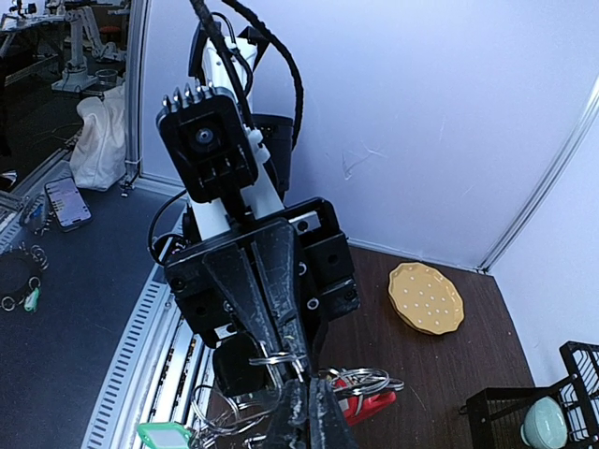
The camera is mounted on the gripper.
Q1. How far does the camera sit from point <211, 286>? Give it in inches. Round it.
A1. 6 in

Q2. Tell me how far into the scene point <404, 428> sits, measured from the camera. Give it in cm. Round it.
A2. 43 cm

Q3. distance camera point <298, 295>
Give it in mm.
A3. 125 mm

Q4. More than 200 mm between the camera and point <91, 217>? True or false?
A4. true

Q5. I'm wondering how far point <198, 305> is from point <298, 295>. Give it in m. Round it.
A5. 0.07 m

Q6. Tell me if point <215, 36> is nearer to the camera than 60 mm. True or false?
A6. false

